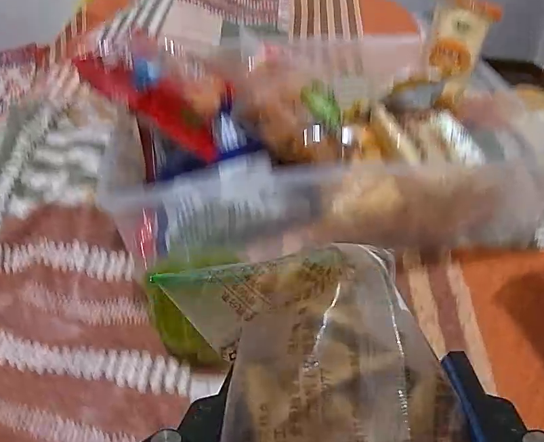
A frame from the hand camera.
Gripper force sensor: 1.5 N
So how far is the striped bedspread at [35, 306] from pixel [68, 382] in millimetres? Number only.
59
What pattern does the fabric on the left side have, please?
Stripes
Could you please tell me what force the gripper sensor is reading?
1.5 N
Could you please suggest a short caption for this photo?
Gripper with a clear plastic bag
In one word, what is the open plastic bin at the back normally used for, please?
Storage
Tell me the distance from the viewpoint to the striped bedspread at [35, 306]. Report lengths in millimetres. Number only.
214
